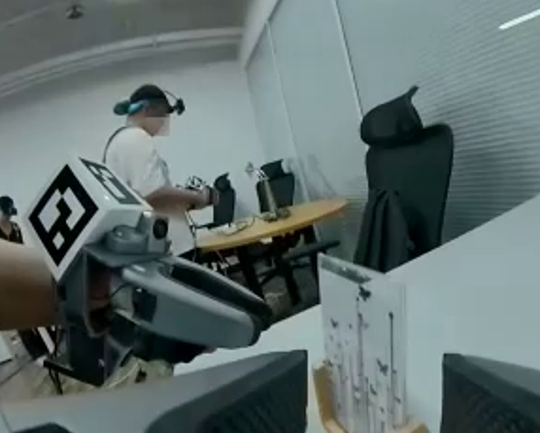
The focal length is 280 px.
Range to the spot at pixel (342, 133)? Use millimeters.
1724 mm.

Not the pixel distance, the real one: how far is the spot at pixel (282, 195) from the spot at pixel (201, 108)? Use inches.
67.3 in.

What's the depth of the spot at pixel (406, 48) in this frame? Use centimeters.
101.4 cm.

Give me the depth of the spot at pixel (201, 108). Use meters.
3.630 m.

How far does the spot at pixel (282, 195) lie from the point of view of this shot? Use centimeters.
282.1 cm.

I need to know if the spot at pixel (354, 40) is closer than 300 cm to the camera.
Yes.

